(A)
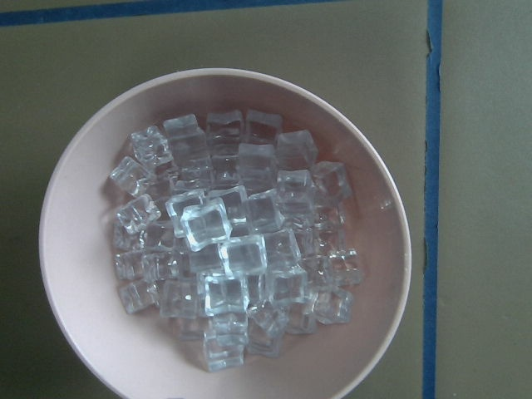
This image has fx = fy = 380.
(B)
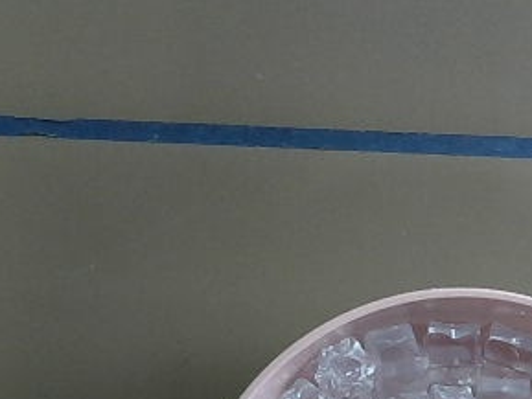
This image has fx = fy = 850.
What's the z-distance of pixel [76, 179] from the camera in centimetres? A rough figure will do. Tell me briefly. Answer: Close to 43 centimeters.
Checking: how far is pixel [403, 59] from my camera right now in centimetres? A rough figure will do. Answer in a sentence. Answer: That's 41 centimeters.
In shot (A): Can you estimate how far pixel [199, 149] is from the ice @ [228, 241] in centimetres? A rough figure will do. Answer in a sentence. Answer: The distance is about 6 centimeters.
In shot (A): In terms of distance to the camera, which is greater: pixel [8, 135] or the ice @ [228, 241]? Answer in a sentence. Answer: Pixel [8, 135] is further.
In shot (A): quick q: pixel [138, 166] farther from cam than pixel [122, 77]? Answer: no
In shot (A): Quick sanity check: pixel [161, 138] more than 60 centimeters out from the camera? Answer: no
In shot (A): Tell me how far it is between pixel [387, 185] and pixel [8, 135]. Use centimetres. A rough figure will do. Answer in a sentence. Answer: It's about 30 centimeters.
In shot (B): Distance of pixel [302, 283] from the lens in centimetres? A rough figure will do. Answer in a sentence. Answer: I'd estimate 41 centimeters.
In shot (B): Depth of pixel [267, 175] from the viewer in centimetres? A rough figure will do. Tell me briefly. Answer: Depth: 41 centimeters.
